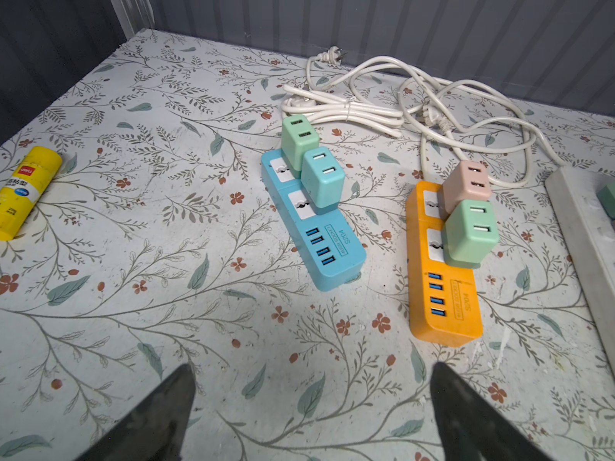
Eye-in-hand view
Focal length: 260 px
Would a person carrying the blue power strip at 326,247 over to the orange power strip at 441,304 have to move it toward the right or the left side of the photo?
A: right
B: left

A

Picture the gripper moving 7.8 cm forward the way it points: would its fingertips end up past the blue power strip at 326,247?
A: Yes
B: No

B

